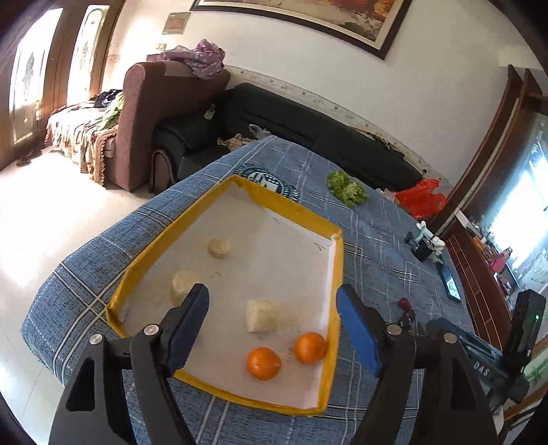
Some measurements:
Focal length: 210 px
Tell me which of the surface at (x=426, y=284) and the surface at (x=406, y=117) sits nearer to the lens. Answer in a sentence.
That's the surface at (x=426, y=284).
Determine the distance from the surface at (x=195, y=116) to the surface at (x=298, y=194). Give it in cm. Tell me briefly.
Roughly 124.8 centimeters.
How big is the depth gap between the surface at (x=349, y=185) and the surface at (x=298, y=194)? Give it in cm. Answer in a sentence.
I'd say 13.5 centimeters.
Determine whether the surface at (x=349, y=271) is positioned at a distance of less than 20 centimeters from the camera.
No.
